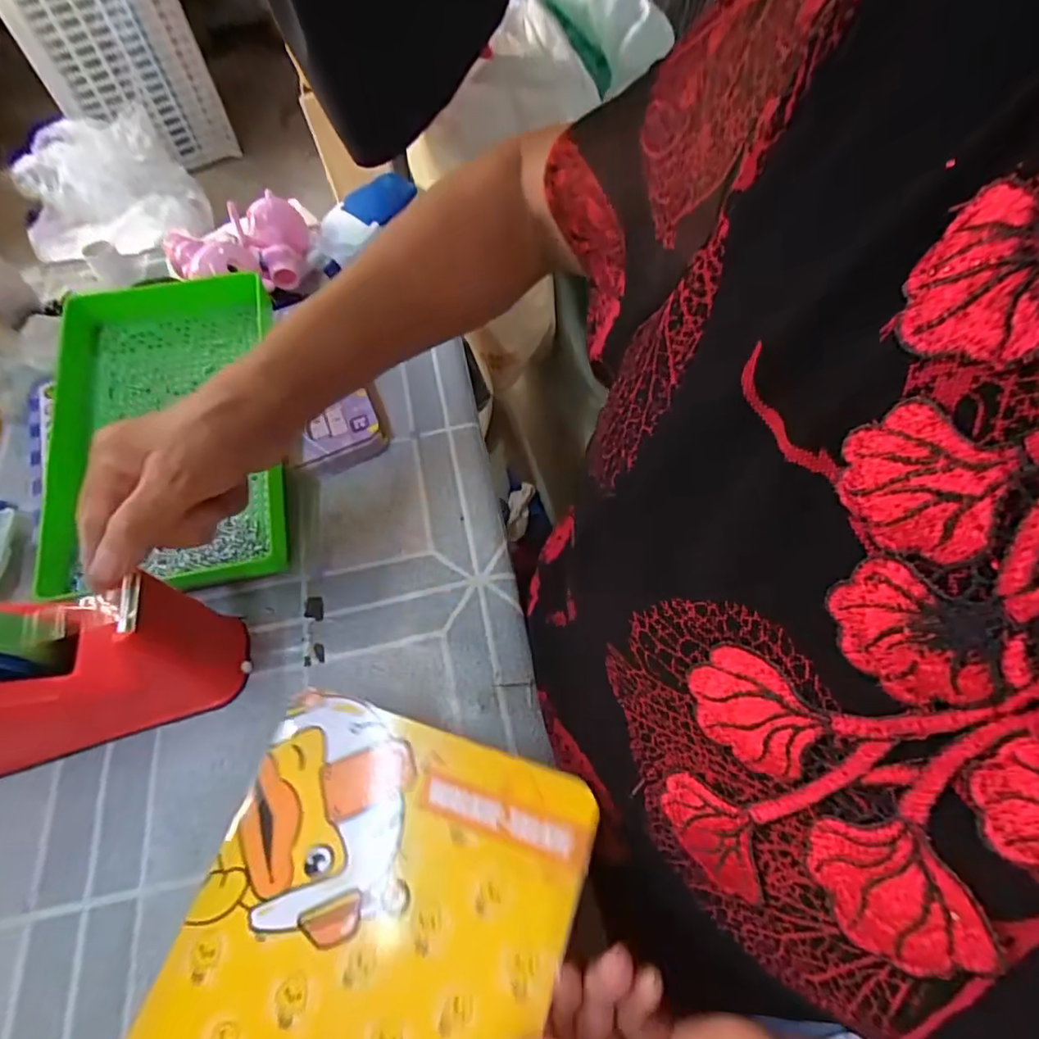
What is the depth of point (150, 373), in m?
0.40
